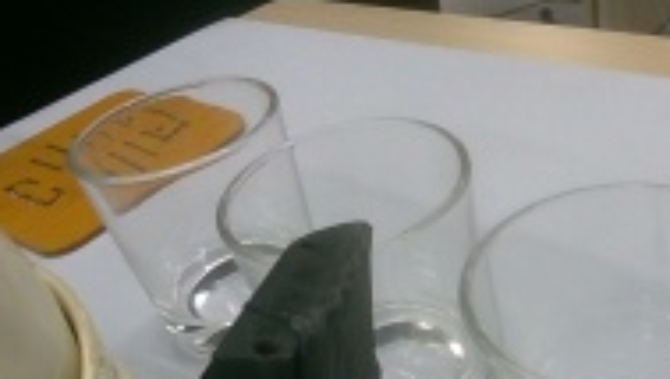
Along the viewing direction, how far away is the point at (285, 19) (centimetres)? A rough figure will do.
About 69 centimeters from the camera.

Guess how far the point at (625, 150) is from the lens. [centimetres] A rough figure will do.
Around 36 centimeters.

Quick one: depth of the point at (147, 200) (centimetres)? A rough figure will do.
26 centimeters.

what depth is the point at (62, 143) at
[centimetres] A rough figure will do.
Somewhere near 51 centimeters.

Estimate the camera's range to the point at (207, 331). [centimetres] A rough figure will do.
I'd estimate 30 centimeters.

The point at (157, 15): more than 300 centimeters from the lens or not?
no

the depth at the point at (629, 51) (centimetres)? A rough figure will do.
49 centimeters.

